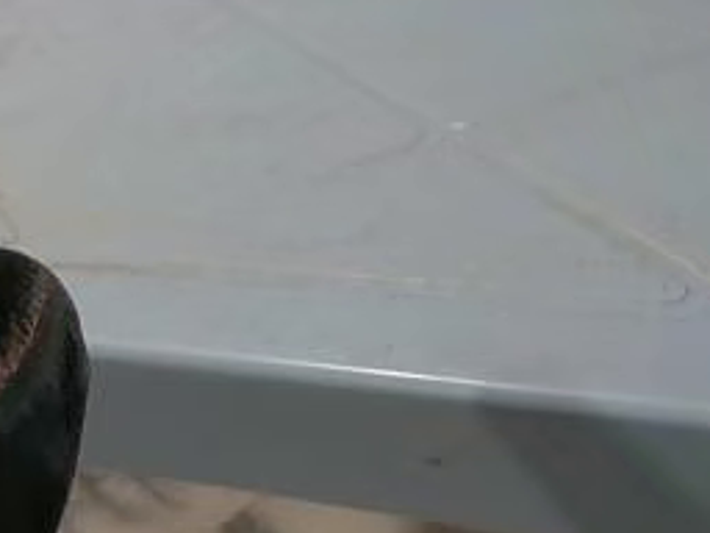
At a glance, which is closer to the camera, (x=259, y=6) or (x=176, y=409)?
(x=176, y=409)

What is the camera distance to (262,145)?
319 mm

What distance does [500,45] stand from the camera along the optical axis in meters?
0.35

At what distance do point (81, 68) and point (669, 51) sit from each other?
193 millimetres

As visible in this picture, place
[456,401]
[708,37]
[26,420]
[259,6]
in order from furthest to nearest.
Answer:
[259,6] → [708,37] → [456,401] → [26,420]

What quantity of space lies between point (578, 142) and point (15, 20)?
24.3 cm

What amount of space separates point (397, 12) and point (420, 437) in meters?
0.19

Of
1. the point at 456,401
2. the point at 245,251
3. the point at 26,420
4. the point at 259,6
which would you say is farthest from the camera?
the point at 259,6

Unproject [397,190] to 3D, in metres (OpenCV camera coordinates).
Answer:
(0.011, -0.019, 0.288)

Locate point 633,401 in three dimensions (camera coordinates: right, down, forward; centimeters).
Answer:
(5.3, 2.6, 21.3)

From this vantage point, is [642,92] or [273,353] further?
[642,92]

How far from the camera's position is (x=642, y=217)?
0.26m

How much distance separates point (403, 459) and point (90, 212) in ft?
0.39

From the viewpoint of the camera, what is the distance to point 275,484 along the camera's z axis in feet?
0.84

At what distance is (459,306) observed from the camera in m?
0.24

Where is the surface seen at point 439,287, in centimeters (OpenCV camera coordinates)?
(1.9, 0.5, 25.1)

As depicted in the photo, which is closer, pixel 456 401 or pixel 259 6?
pixel 456 401

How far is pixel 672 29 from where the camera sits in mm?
340

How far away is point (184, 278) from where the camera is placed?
27.0cm

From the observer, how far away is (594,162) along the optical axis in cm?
28.5

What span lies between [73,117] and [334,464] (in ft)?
0.54

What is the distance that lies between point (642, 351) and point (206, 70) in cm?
19.5

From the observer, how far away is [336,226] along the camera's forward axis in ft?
0.91
